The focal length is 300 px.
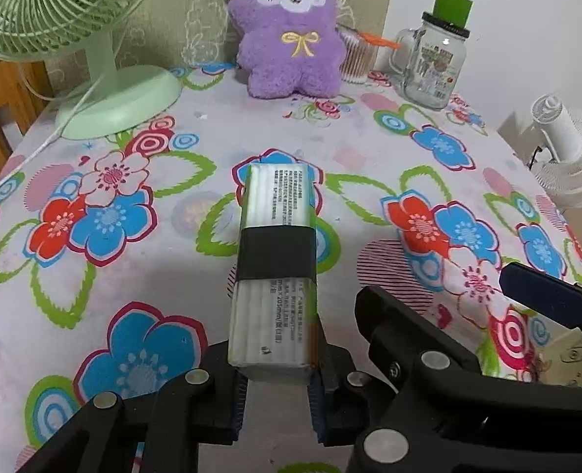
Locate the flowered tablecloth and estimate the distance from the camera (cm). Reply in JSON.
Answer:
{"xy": [114, 282], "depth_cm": 17.1}

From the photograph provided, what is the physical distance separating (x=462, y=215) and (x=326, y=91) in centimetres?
21.5

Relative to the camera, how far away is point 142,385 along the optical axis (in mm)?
136

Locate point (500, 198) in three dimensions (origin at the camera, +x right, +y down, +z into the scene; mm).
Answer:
(235, -44, 279)

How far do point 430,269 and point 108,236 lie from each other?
238mm

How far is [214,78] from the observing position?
36.6cm

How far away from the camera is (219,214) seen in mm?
216

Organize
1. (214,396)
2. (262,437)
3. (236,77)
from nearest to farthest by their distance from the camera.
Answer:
1. (214,396)
2. (262,437)
3. (236,77)

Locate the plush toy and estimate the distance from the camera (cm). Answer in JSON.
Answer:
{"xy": [288, 29], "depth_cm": 28.5}

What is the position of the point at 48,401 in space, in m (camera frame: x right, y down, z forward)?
(-0.141, 0.097, 0.115)

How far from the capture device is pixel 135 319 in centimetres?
15.9

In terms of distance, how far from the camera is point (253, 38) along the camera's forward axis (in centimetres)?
29.3

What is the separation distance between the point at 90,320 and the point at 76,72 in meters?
0.420

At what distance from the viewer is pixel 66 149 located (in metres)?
0.250

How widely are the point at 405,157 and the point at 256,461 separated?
0.958ft

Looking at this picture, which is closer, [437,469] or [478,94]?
[437,469]

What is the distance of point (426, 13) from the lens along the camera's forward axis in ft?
0.972

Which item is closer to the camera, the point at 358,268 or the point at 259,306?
the point at 259,306

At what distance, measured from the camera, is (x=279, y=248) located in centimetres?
8.9

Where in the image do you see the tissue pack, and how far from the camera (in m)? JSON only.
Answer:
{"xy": [277, 263], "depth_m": 0.086}
